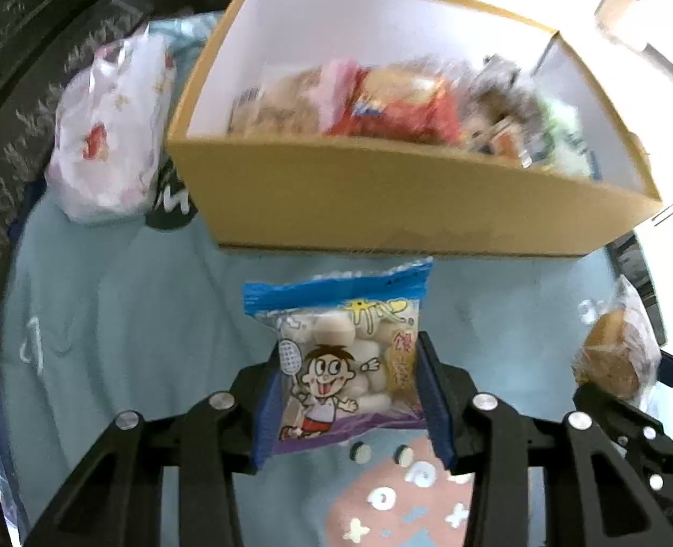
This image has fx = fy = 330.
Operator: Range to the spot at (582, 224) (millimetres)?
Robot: 188 millimetres
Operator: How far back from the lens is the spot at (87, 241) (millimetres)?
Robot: 222 millimetres
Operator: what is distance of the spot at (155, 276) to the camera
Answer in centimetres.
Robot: 22.2 centimetres
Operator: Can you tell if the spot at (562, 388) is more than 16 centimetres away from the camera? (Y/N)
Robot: Y
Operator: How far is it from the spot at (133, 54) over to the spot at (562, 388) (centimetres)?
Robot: 48.9 centimetres
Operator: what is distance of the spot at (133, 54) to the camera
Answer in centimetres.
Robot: 21.5 centimetres
